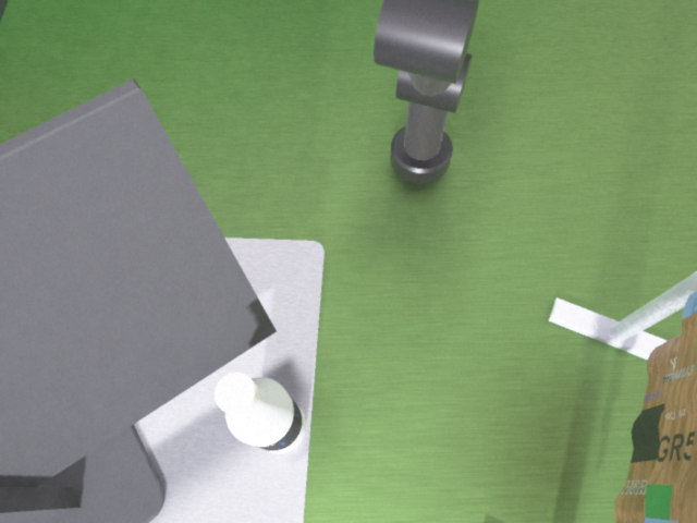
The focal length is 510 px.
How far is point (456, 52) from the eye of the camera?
1.323 ft

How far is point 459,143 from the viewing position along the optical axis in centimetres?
75.4

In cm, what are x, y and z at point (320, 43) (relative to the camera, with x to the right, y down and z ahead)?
(-4.6, -36.2, 84.4)

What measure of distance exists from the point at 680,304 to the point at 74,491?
0.665m

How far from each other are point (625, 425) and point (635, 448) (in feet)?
0.283

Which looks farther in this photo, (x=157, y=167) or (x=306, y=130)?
(x=306, y=130)

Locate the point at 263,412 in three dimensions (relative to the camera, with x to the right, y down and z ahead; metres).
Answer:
(-0.071, 0.126, 0.424)

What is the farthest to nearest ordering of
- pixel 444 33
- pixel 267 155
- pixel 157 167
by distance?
pixel 267 155
pixel 444 33
pixel 157 167

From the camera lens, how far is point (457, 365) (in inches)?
24.44

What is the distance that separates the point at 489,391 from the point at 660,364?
0.595ft

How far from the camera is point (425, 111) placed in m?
0.612

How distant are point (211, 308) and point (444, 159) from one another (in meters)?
0.411

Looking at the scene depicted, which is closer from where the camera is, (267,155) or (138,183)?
(138,183)

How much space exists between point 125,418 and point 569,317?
1.697 ft

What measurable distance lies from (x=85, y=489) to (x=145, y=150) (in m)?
0.479

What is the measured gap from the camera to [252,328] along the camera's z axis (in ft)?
1.694

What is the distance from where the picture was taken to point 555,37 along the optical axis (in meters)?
0.834

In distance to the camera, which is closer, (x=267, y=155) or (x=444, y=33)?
(x=444, y=33)

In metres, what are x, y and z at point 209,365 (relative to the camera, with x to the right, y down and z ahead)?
(-0.144, 0.108, 0.527)

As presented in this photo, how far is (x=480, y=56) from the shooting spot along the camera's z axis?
2.697ft

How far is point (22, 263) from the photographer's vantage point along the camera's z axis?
0.261 metres

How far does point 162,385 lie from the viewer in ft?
1.623

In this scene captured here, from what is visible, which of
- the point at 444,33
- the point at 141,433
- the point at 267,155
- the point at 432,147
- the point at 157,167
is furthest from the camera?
the point at 267,155
